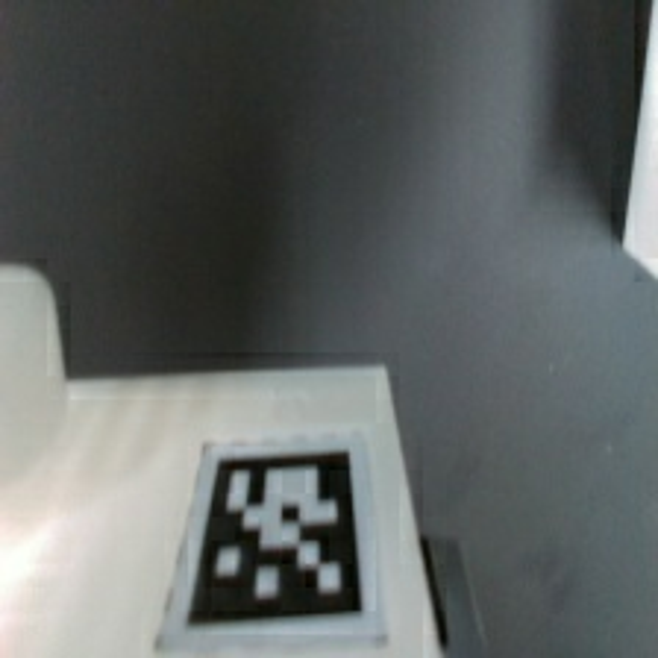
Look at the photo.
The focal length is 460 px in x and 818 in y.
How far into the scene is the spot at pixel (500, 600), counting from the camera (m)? 0.156 metres
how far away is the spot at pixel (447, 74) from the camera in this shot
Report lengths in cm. 11.7 centimetres
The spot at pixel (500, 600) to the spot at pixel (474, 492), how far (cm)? 2.8 centimetres
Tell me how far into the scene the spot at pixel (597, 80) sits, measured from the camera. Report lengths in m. 0.120 metres
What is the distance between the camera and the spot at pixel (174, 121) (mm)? 114 millimetres
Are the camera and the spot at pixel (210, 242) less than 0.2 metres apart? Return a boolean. true
